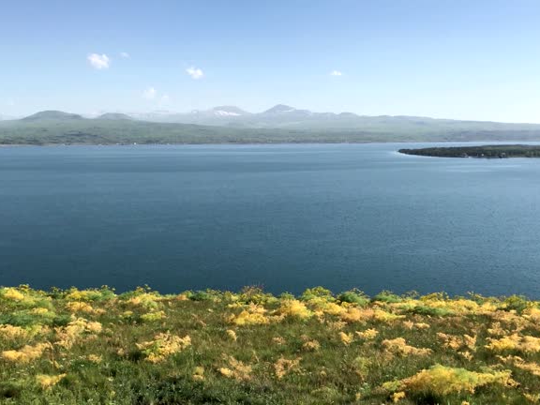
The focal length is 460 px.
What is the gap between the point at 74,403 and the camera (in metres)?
12.5

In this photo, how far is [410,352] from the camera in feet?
58.8

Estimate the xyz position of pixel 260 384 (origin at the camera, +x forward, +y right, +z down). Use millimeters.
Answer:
(14199, -312, 5618)

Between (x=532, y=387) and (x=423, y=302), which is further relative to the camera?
(x=423, y=302)

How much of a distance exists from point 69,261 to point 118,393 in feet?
181

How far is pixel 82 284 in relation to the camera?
178 ft

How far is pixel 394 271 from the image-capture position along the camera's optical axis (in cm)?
6109

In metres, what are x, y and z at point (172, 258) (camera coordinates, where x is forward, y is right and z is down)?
(65.16, -13.97, 7.97)

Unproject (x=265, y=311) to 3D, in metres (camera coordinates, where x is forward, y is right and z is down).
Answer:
(25.12, -0.25, 5.95)

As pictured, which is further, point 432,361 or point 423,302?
point 423,302

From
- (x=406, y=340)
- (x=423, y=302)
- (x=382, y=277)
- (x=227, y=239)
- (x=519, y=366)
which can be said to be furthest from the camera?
(x=227, y=239)

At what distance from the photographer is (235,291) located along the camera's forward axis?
52876 millimetres

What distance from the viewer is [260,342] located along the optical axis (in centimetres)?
1917

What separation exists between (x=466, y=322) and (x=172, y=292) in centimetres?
3545

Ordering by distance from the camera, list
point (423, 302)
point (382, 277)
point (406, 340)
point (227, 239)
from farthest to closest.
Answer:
point (227, 239) → point (382, 277) → point (423, 302) → point (406, 340)

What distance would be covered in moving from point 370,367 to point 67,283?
4758 centimetres

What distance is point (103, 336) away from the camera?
64.0ft

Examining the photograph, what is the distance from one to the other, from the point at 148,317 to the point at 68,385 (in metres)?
8.88

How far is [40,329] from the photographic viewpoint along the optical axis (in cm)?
1944

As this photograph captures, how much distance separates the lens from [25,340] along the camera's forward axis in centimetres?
1792

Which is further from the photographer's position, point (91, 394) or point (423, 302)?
point (423, 302)

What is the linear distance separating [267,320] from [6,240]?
66204 mm

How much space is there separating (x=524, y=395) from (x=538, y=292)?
47.9m
